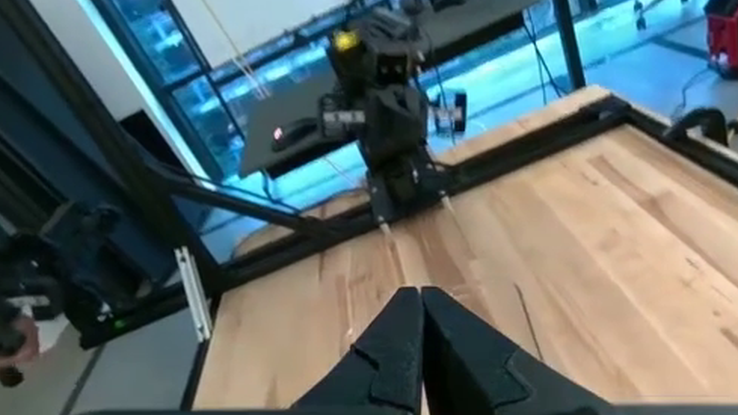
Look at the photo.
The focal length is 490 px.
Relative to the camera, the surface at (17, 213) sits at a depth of 2.64 m.
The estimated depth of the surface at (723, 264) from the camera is 0.48 m.
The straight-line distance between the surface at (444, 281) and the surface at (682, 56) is 2.74 m.
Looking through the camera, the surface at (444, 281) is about 0.64 m away.
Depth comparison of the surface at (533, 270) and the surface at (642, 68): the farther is the surface at (642, 68).
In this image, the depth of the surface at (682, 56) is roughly 2.65 m.
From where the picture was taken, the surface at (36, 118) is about 2.69 m away.
